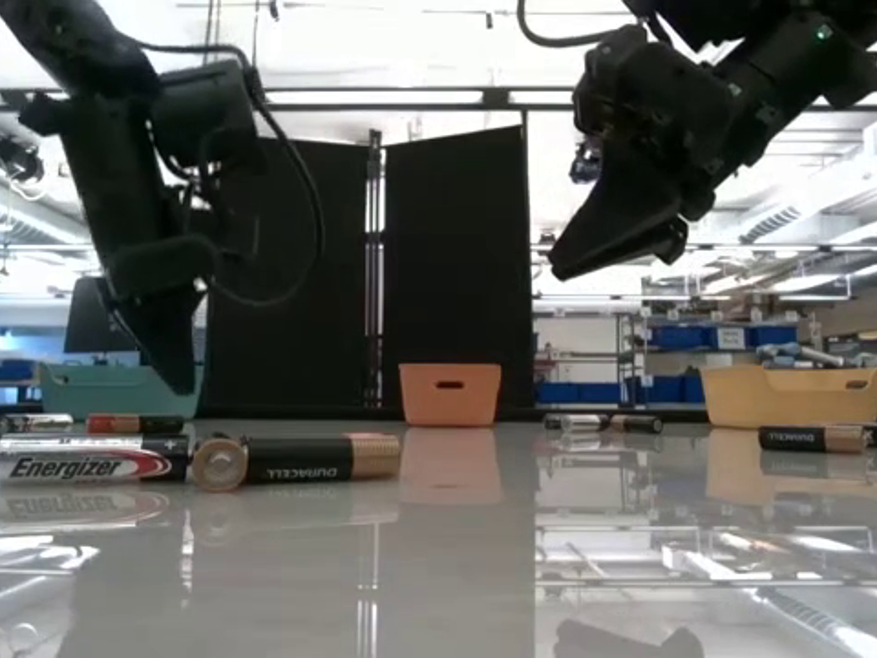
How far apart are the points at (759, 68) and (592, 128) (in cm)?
10.3
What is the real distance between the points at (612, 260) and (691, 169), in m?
0.073
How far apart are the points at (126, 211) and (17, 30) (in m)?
0.136
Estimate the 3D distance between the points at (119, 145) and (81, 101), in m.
0.036
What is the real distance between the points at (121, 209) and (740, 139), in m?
0.389
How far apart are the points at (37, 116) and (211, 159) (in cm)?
11.0
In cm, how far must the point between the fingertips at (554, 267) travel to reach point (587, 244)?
2.9
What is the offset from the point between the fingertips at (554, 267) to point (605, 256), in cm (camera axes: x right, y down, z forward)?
3.4, -0.8, 0.6
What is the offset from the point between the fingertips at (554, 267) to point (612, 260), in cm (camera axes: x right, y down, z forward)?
3.8, -0.5, 0.6
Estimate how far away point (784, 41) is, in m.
0.339
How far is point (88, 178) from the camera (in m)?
0.396
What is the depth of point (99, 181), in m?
0.395
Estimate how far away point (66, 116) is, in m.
0.393
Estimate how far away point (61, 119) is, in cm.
39.6
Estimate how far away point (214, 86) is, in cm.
40.8
